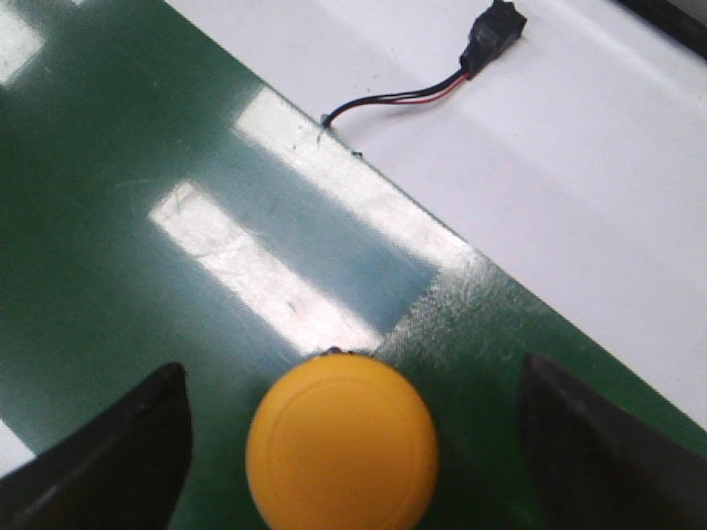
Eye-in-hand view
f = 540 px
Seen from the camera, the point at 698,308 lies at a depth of 0.254 metres.
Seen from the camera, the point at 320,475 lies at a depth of 0.108 metres.
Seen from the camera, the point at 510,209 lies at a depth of 0.266 metres.
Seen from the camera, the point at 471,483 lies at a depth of 0.173 metres.
